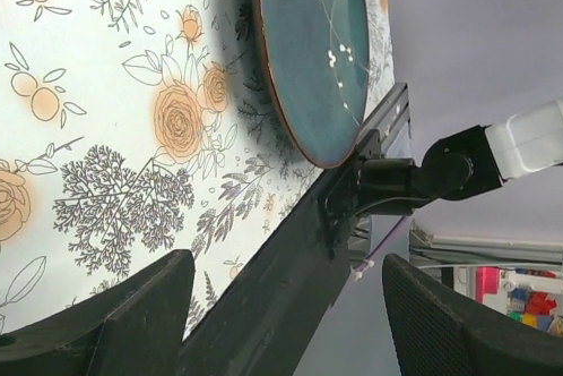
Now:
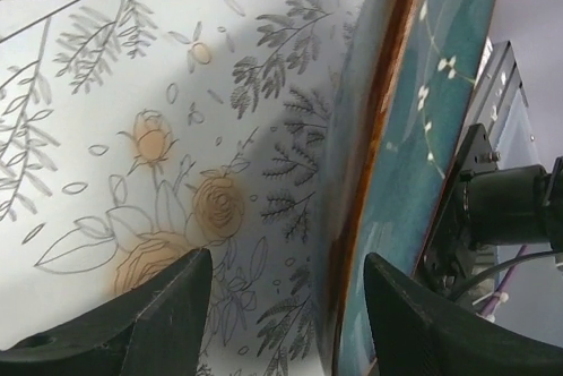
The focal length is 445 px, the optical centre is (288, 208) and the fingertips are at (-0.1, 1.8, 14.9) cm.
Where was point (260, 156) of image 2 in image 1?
[244, 71]
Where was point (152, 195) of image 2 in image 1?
[184, 59]
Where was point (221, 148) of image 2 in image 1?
[224, 53]
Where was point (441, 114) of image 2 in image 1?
[348, 83]
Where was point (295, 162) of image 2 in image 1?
[262, 87]
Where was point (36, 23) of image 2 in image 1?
out of view
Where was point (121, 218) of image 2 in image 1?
[167, 63]
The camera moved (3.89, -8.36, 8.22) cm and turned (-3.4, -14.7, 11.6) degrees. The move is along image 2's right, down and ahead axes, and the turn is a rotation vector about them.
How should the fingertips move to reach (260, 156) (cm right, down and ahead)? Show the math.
In image 1: (244, 71)
Lens distortion: small
Without the rotation = (244, 71) rotated by (3.4, 14.7, -11.6) degrees = (328, 42)
Shift in y = 42 - 156 = -114 px
Pixels from centre = 42 - 208 = -166 px
Depth = (focal length * move down - pixels from centre * move ahead) / shift = (445 * (-8.36) - (-166) * 8.22) / (-114) = (-3720.2 - (-1364.52)) / (-114) = -2355.68 / (-114) = 20.7 cm
Right of the camera = (x - centre x) * depth / focal length = (260 - 288) * 20.7 / 445 = -1.3 cm
Down from the camera = (y - centre y) * depth / focal length = (156 - 208) * 20.7 / 445 = -2.4 cm
From the fingertips = (right, down, depth) - fingertips = (-1.3, -2.4, 20.7) - (-0.1, 1.8, 14.9) = (-1.2, -4.2, 5.8) cm
Between the fingers? no
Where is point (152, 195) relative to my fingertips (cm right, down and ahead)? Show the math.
In image 1: (184, 59)
Lens distortion: small
Without the rotation = (184, 59) rotated by (3.4, 14.7, -11.6) degrees = (268, 47)
Shift in y = 47 - 195 = -148 px
Pixels from centre = 47 - 208 = -161 px
Depth = (focal length * move down - pixels from centre * move ahead) / shift = (445 * (-8.36) - (-161) * 8.22) / (-148) = (-3720.2 - (-1323.42)) / (-148) = -2396.78 / (-148) = 16.2 cm
Right of the camera = (x - centre x) * depth / focal length = (152 - 288) * 16.2 / 445 = -5.0 cm
Down from the camera = (y - centre y) * depth / focal length = (195 - 208) * 16.2 / 445 = -0.5 cm
From the fingertips = (right, down, depth) - fingertips = (-5.0, -0.5, 16.2) - (-0.1, 1.8, 14.9) = (-4.9, -2.3, 1.3) cm
Between the fingers? no
